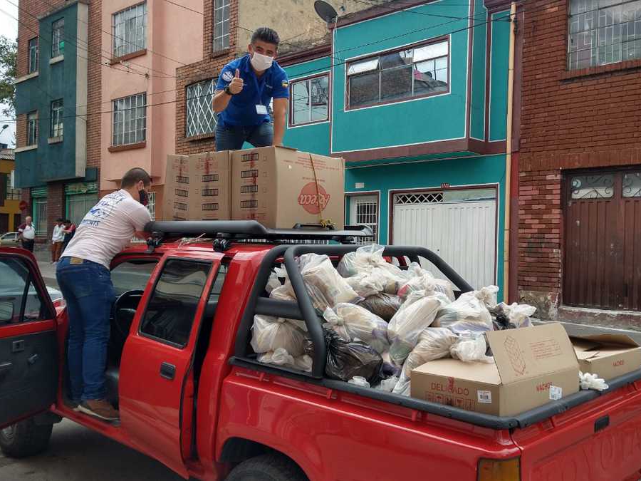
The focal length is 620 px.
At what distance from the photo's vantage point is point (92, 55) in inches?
870

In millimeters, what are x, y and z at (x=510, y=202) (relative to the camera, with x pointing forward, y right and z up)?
(11277, 3493, 693)

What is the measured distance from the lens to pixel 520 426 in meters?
2.04

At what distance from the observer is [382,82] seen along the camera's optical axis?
520 inches

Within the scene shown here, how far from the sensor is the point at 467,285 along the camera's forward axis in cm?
373

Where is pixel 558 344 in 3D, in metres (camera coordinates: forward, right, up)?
(2.44, 0.95, -0.41)

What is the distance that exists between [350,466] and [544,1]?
10648 millimetres

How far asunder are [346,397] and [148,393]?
4.23 ft

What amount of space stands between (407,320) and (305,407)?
569mm

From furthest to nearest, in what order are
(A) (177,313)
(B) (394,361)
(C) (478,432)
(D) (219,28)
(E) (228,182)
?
(D) (219,28), (E) (228,182), (A) (177,313), (B) (394,361), (C) (478,432)

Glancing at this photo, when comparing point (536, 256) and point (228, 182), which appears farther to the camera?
point (536, 256)

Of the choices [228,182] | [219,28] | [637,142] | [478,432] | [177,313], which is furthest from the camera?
[219,28]

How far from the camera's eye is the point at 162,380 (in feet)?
10.3

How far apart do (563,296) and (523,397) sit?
9.15 meters

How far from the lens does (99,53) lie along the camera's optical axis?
71.6 ft

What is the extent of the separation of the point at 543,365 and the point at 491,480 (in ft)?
1.76

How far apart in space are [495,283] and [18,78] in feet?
71.6

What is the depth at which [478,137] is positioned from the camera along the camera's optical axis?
11.6m

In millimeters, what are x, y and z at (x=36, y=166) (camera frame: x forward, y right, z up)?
(24169, -10866, 2837)

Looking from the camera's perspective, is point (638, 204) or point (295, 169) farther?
point (638, 204)

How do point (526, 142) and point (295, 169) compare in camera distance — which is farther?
point (526, 142)

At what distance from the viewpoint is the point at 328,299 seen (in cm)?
290

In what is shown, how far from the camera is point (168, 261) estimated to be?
3424mm
